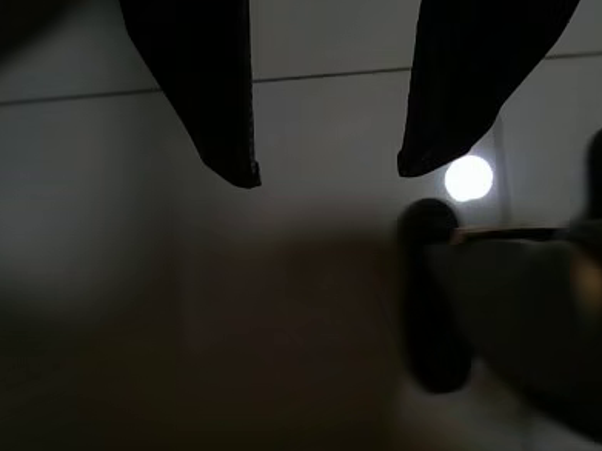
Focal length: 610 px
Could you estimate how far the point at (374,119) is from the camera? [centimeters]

around 60 cm

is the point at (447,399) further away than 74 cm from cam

nope

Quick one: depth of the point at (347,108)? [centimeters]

around 60 cm

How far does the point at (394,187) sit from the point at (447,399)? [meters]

around 0.21 m

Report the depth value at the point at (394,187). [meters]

around 0.59 m

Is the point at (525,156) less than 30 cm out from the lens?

nope

